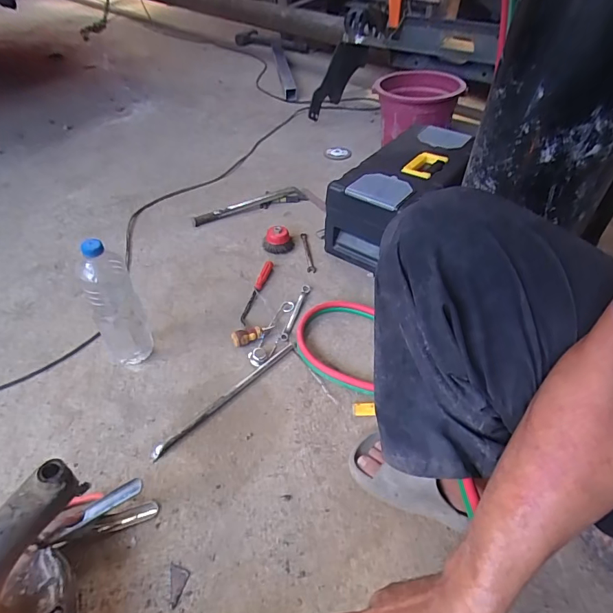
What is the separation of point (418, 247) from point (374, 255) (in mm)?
644

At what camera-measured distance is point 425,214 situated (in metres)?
0.369

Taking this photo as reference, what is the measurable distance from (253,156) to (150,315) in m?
0.801

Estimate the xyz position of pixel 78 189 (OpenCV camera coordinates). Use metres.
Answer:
(-0.659, -0.339, 1.219)

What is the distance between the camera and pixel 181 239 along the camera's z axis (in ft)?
3.629

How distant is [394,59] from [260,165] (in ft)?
2.424

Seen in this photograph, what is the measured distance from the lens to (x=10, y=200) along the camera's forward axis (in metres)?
1.173

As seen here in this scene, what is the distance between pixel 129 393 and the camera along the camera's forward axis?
2.527ft

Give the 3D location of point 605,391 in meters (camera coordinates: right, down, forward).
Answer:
(0.231, 0.066, 0.326)

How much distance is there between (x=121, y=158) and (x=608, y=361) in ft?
4.734

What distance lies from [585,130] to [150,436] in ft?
2.622

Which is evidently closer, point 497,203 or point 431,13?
point 497,203

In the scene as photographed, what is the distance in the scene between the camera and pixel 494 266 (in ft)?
1.146

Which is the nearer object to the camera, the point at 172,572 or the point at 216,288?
the point at 172,572

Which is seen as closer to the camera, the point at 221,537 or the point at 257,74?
the point at 221,537

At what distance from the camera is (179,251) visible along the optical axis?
3.509 feet

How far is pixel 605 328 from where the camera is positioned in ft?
1.084

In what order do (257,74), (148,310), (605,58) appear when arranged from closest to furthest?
(605,58) → (148,310) → (257,74)

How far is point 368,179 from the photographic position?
0.986 m

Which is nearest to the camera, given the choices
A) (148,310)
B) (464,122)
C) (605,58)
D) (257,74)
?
(605,58)

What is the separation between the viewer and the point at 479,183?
0.709 meters

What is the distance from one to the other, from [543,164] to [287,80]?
173.7 centimetres

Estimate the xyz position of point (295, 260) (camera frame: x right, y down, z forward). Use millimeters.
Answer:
(-28, -115, 1058)
